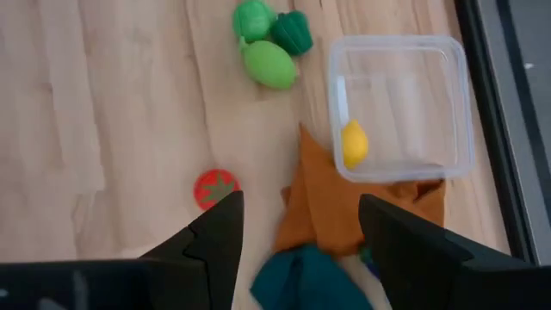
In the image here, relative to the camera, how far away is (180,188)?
0.359 meters

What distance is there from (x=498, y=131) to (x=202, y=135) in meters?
0.410

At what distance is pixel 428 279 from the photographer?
6.9 cm

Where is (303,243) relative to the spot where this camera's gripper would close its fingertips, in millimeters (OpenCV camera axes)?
(26, 85, 231)

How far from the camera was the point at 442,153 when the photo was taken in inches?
15.57

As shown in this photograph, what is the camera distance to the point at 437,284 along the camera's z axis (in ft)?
0.217

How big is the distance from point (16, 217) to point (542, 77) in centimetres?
73.8

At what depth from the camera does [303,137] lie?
0.336 m

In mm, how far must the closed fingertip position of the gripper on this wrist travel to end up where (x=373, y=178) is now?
228

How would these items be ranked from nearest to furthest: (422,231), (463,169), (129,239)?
(422,231)
(463,169)
(129,239)

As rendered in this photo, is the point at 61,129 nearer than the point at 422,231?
No

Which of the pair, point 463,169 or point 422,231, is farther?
point 463,169

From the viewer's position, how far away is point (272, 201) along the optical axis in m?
0.368

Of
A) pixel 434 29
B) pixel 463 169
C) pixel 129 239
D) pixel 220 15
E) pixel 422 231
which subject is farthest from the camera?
pixel 434 29

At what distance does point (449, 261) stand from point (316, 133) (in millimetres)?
323

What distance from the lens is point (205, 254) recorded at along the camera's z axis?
0.201ft

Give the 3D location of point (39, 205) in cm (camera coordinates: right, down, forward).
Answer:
(-28.8, 5.9, 34.1)

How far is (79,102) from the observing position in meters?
0.354

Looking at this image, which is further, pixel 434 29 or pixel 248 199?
pixel 434 29

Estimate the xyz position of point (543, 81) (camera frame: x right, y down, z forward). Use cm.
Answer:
(39.8, -11.3, 40.9)

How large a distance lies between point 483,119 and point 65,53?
22.79 inches

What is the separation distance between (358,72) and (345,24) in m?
0.072

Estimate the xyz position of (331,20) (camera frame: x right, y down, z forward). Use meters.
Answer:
(0.081, -0.195, 0.394)

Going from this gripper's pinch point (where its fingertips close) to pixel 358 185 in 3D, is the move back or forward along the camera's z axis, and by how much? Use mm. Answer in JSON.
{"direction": "forward", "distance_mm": 208}

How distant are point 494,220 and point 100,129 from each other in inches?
21.84

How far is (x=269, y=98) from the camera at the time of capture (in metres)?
0.378

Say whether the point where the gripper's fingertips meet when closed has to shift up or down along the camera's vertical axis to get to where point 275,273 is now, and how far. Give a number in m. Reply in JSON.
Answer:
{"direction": "down", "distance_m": 0.120}
